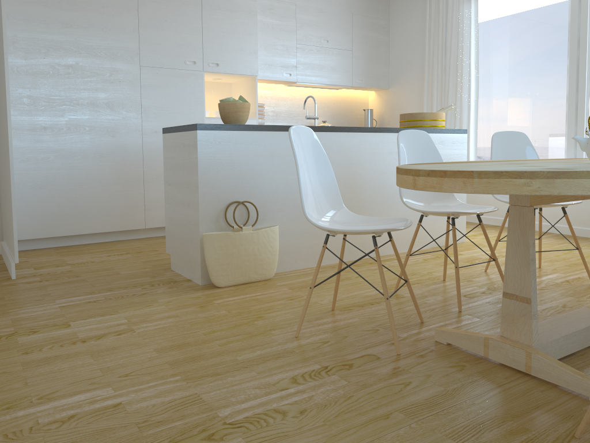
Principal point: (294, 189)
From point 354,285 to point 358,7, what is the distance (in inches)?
164

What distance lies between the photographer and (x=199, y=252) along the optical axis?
301 cm

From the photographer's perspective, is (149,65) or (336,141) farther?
(149,65)

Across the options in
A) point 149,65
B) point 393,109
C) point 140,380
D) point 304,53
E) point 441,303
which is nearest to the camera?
point 140,380

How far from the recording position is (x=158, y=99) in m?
4.63

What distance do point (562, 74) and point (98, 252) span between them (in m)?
4.36

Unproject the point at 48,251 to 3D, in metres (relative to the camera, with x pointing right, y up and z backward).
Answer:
(-2.00, -0.50, -4.12)

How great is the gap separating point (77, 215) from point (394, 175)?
8.68 ft

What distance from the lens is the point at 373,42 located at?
20.5 ft

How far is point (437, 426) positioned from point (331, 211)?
1105mm

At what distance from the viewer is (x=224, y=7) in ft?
16.2

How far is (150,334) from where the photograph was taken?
7.27 ft

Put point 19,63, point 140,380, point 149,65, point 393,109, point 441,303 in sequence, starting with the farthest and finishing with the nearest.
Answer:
point 393,109, point 149,65, point 19,63, point 441,303, point 140,380

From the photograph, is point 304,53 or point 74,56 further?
point 304,53

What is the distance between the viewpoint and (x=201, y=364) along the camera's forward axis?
190cm

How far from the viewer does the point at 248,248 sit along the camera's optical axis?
3.00 metres

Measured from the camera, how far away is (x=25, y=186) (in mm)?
4079

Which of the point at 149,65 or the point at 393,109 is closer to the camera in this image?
the point at 149,65

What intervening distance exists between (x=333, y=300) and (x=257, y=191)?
0.96 meters

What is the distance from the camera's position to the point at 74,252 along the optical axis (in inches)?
160

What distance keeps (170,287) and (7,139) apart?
1.45m

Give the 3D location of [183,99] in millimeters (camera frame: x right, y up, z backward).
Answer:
(-1040, 837, -4757)

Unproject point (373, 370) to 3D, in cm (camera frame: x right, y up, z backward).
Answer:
(28, -65, -183)
